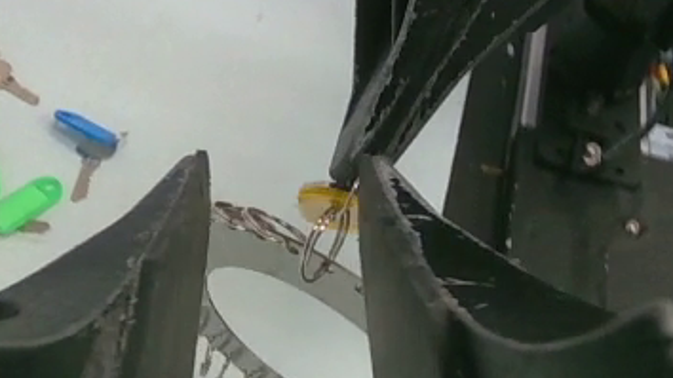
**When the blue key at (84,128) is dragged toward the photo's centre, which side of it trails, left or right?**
left

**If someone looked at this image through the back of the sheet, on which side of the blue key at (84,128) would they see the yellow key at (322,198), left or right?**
left

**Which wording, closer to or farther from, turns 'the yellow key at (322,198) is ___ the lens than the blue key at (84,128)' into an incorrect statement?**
farther from

